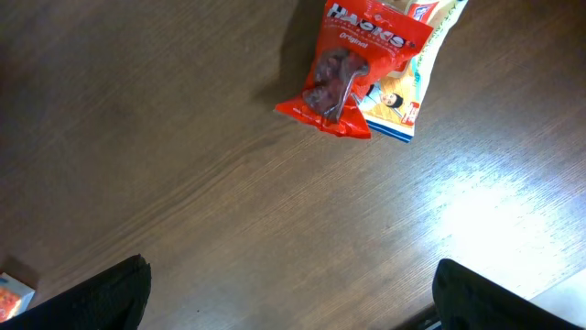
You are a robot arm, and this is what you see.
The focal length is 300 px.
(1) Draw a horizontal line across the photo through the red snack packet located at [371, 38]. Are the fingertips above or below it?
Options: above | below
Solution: below
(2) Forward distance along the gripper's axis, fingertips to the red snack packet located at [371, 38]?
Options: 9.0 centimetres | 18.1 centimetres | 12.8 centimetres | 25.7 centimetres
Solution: 25.7 centimetres
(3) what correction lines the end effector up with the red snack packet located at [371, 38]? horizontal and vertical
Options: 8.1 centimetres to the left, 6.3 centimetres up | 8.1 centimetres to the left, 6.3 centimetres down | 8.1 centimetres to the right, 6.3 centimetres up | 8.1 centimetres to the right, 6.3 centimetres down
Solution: 8.1 centimetres to the right, 6.3 centimetres up
